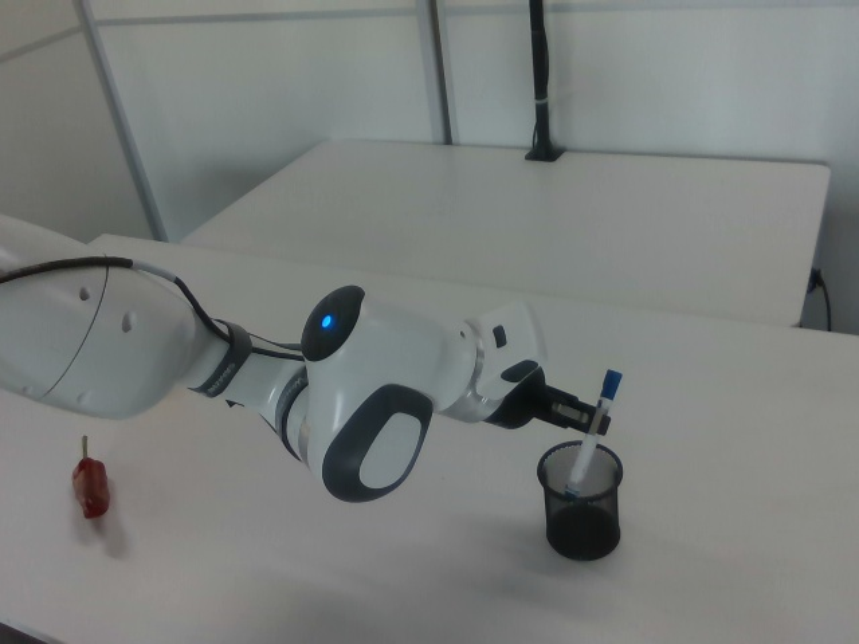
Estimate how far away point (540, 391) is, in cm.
76.3
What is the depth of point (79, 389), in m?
0.520
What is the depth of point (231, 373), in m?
0.703
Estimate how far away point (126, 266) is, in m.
0.549
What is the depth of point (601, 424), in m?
0.846
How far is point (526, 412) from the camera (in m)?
0.760
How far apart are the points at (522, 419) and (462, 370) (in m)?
0.104
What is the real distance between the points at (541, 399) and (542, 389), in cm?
0.9
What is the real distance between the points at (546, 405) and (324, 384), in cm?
23.0
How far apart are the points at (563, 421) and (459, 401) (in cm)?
15.6
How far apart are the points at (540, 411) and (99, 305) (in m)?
0.411
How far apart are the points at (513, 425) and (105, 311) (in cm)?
39.7
